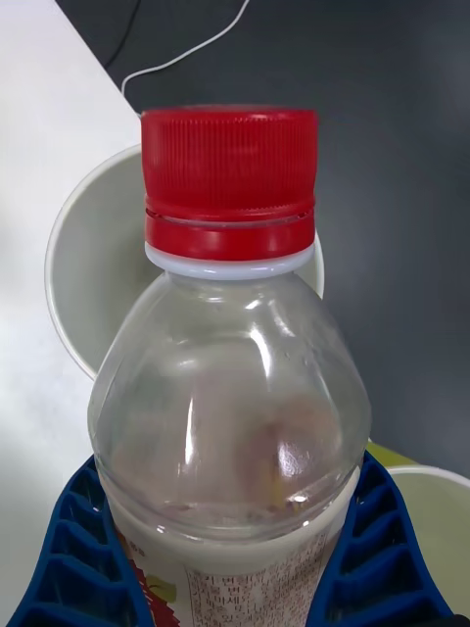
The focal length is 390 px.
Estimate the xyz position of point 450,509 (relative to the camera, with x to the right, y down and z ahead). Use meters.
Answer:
(0.189, 0.166, 0.327)

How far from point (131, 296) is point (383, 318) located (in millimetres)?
991

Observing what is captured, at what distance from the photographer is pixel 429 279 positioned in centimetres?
125.8

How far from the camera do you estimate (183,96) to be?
4.067 ft

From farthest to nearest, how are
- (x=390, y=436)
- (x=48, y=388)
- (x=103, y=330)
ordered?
(x=390, y=436), (x=48, y=388), (x=103, y=330)

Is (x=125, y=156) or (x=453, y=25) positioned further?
(x=453, y=25)

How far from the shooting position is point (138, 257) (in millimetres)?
426

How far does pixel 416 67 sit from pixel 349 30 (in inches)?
10.18

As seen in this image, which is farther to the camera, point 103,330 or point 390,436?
point 390,436

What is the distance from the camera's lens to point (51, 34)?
51.4 cm

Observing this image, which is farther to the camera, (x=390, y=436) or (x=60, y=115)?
(x=390, y=436)

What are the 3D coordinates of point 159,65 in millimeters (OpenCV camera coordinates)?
(-234, -822, 1244)

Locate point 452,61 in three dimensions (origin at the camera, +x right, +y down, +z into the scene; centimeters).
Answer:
(75.4, -86.8, 129.2)

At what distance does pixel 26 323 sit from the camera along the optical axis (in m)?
0.502

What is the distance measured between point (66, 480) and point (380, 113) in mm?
1379

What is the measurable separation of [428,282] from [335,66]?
0.783m

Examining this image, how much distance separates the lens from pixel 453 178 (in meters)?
1.282

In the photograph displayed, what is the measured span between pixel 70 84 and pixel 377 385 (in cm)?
111.3

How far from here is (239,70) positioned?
4.106 ft

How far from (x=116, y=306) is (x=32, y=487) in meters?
0.286

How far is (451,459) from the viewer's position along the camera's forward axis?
1.233 m

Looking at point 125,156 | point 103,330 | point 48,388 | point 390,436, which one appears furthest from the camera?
point 390,436

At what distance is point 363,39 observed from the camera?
1.276m
